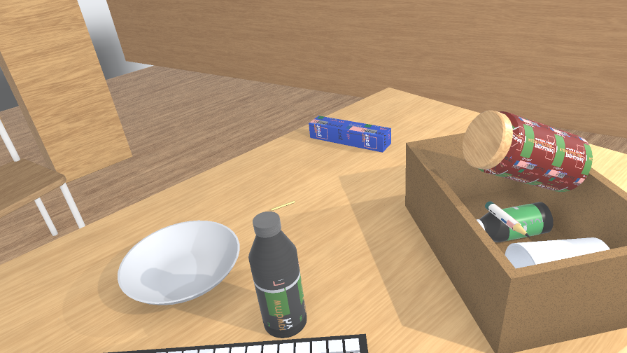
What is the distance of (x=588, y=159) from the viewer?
570 millimetres

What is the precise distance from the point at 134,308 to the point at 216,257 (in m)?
0.13

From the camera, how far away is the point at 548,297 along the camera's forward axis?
46.7 cm

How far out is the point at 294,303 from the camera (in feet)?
1.75

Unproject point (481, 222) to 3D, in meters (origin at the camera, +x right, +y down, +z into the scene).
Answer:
(0.239, 0.065, 0.641)

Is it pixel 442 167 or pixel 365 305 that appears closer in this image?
pixel 365 305

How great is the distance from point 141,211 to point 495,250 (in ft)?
2.01

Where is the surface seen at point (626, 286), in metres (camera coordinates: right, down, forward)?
(0.334, 0.118, 0.481)

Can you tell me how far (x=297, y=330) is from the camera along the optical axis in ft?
1.82

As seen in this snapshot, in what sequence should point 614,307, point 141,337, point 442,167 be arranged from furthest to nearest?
point 442,167 → point 141,337 → point 614,307

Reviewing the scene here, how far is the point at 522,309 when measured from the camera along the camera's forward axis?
470 millimetres

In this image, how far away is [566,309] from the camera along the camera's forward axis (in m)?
0.48

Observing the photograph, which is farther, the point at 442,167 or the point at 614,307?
the point at 442,167

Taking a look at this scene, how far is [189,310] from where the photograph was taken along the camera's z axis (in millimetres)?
608

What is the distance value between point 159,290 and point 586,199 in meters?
0.59

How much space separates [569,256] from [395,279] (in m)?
0.21

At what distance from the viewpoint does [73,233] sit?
30.87 inches

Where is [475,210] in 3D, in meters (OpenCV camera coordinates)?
(0.260, 0.055, 0.725)

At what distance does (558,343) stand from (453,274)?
13.9cm

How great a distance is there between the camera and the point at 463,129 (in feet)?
3.17

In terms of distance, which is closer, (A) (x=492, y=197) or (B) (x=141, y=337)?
(B) (x=141, y=337)

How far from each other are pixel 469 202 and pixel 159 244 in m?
0.50

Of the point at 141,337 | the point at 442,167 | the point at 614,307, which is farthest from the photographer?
the point at 442,167
